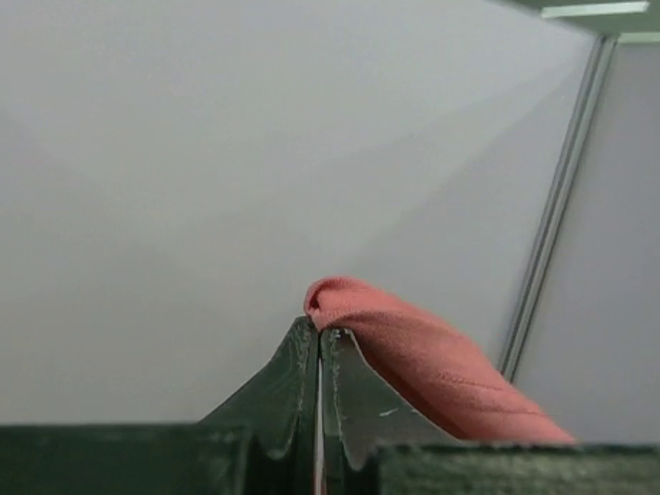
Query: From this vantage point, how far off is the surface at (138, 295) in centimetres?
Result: 74.0
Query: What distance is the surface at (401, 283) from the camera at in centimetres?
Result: 95.8
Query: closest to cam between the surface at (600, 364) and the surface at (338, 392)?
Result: surface at (338, 392)
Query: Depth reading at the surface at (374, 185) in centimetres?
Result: 87.3
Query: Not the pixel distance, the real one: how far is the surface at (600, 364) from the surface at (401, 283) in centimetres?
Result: 39.7
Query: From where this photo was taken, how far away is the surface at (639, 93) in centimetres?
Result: 98.5
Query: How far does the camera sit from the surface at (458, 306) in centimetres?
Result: 104.2
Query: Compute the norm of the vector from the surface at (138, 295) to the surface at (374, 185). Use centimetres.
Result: 38.6
